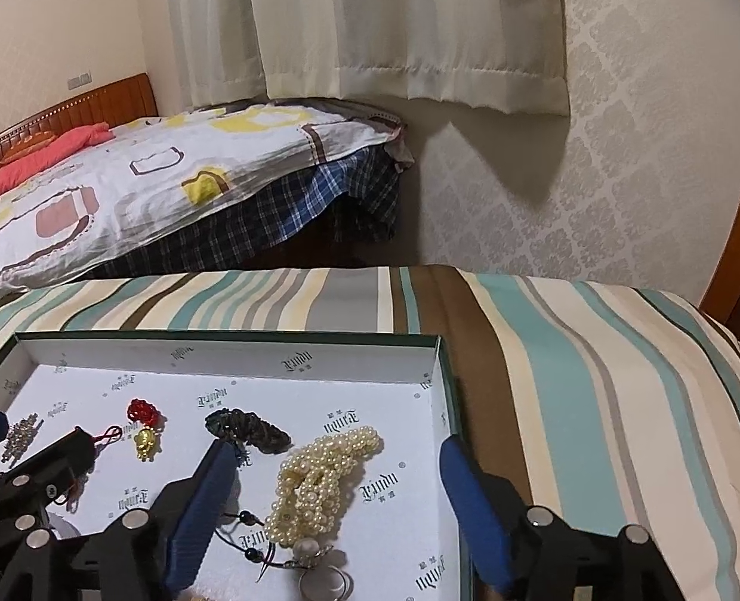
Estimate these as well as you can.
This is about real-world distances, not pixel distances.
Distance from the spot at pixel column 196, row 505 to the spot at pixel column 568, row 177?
28.1 inches.
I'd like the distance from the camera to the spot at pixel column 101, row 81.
64.1 inches.
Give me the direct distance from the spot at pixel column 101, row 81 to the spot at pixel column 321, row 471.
109.9 inches.
